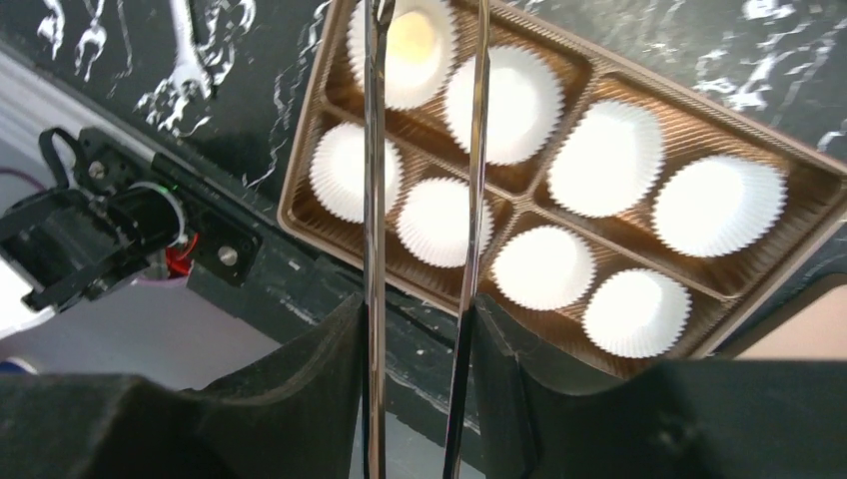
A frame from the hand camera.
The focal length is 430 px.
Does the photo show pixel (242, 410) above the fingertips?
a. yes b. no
b

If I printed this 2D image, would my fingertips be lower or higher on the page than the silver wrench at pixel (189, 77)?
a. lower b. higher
a

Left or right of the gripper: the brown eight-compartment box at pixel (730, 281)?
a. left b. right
b

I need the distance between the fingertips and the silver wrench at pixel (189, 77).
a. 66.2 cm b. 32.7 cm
b

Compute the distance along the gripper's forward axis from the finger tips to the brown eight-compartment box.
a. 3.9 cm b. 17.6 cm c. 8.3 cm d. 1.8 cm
c

